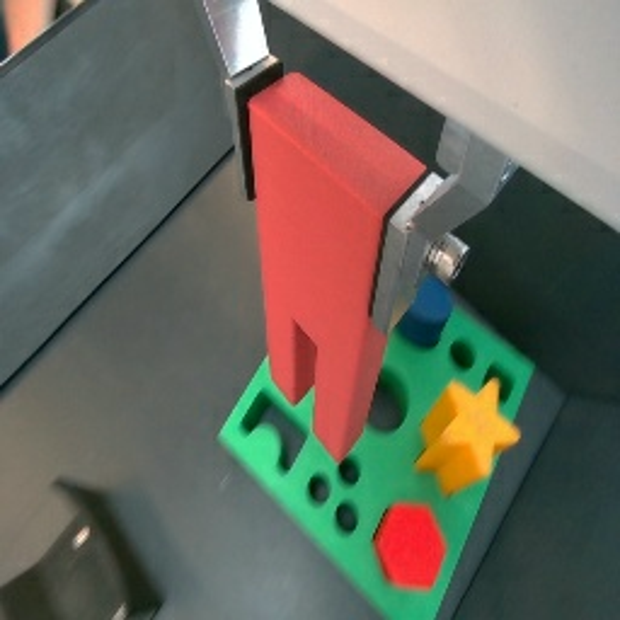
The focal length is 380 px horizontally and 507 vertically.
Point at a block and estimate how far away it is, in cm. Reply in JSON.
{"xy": [410, 546], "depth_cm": 29.1}
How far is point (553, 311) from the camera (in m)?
0.38
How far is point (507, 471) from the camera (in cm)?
39.6
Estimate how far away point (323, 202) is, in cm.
12.5
